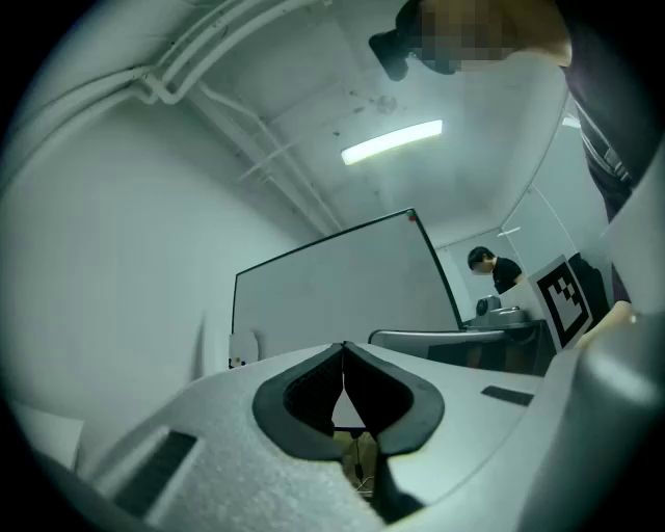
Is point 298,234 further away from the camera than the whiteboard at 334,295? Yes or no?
yes
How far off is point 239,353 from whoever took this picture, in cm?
~79.0 centimetres
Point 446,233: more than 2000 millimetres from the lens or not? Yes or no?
yes
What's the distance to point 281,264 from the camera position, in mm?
~922 millimetres
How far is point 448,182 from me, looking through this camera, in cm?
~264.9 centimetres
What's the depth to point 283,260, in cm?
~92.8 centimetres
